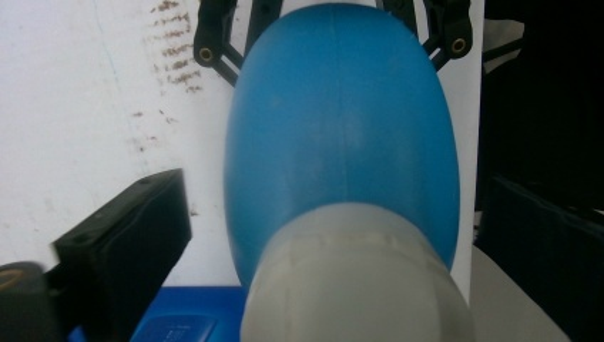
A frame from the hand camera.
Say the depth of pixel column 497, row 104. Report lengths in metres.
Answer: Close to 0.368 m.
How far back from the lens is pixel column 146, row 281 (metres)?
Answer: It's about 0.073 m away.
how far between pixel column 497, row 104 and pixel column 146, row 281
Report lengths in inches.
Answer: It's about 16.4 in.
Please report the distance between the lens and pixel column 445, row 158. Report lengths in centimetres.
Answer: 7.4 cm or so.
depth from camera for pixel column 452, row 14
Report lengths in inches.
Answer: Close to 4.4 in.
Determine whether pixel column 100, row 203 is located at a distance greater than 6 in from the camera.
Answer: Yes
